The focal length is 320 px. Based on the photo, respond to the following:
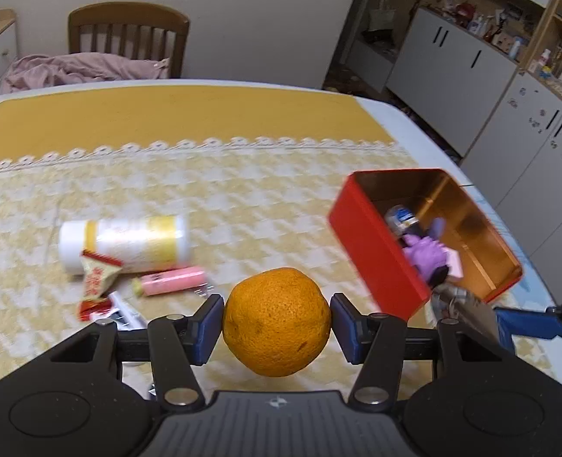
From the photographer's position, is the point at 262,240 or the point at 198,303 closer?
the point at 198,303

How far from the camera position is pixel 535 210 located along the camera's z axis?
1.535 metres

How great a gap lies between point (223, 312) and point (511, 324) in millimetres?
186

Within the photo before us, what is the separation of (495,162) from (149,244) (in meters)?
2.185

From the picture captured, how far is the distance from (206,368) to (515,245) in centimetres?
53.2

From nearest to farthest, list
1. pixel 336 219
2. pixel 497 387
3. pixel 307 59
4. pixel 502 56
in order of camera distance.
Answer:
pixel 497 387
pixel 336 219
pixel 307 59
pixel 502 56

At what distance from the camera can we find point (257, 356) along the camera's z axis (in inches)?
5.16

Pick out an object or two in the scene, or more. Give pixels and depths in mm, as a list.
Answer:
- red snack packet [96,277]: 216 mm
- red tin box [371,255]: 302 mm
- wooden chair [129,34]: 862 mm
- pink tube [172,281]: 249 mm

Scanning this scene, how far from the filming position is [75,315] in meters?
0.218

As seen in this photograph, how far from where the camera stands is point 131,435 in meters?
0.046

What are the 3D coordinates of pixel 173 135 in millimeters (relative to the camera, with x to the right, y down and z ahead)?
(-141, -122, 397)

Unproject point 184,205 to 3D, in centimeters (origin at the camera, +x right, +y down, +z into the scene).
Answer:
(-9.9, -2.3, 32.5)

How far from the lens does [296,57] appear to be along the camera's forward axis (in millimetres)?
1246

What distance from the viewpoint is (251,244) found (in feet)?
1.035

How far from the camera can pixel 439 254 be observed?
0.296 m

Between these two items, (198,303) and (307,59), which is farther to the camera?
(307,59)

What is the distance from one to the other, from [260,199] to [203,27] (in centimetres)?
98.3

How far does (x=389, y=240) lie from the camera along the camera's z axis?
27.9cm
